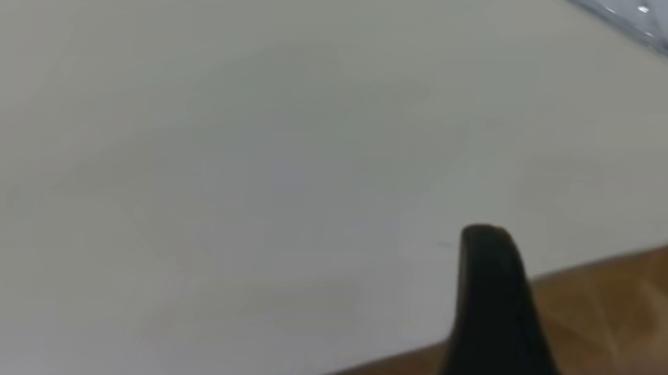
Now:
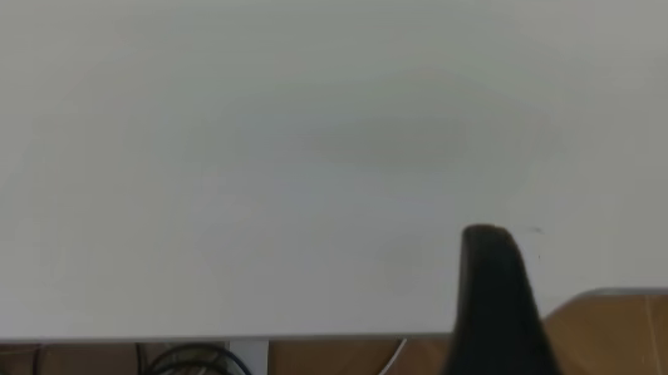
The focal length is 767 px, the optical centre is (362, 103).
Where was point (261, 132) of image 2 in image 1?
[187, 211]
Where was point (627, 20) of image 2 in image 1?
[488, 37]
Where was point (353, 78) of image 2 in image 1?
[260, 141]
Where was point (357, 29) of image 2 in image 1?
[254, 94]
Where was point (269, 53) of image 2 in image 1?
[178, 134]
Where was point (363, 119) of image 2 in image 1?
[277, 178]
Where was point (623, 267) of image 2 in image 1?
[522, 261]
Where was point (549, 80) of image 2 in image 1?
[432, 107]
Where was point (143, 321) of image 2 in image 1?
out of view
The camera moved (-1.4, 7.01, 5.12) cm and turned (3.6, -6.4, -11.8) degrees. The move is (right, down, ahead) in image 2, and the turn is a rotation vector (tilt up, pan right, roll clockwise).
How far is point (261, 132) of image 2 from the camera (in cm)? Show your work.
Match in image 1: (187, 211)
Lens distortion: small
Corrected for the turn = (187, 211) rotated by (-3.6, 6.4, 11.8) degrees = (251, 229)
Parallax in y = 229 - 132 = 97 px
Pixels from centre = 229 - 103 = 126 px
Depth = (focal length * move down - pixels from centre * move ahead) / parallax = (767 * 7.01 - 126 * 5.12) / 97 = (5376.67 - 645.12) / 97 = 4731.55 / 97 = 48.8 cm
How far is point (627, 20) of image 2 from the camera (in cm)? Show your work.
Match in image 1: (488, 37)
Lens distortion: small
Corrected for the turn = (488, 37) rotated by (-3.6, 6.4, 11.8) degrees = (583, 121)
Parallax in y = 121 - 20 = 101 px
Pixels from centre = 121 - 103 = 18 px
Depth = (focal length * move down - pixels from centre * move ahead) / parallax = (767 * 7.01 - 18 * 5.12) / 101 = (5376.67 - 92.16) / 101 = 5284.51 / 101 = 52.3 cm
